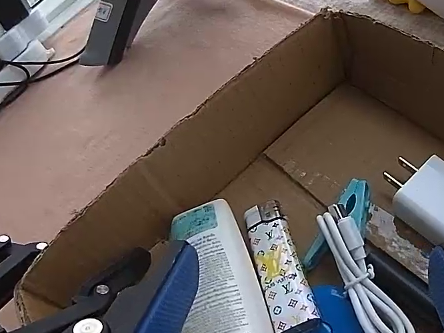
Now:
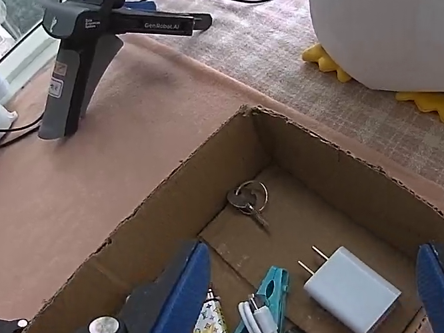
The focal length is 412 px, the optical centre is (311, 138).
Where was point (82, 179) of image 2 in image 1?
[126, 105]
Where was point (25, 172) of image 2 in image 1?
[61, 103]
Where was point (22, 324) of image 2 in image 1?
[40, 247]
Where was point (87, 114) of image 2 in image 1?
[133, 45]
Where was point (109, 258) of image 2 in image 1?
[160, 164]
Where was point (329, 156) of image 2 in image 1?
[421, 58]
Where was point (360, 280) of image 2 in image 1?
out of view
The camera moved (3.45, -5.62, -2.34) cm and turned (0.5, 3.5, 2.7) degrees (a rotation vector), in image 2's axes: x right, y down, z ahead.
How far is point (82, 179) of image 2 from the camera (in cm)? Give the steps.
Match in image 1: (126, 105)
Lens distortion: too large to triangulate
Depth ≈ 34.2 cm
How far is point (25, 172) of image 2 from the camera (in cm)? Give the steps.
Match in image 1: (61, 103)
Lens distortion: too large to triangulate
Depth ≈ 36.3 cm
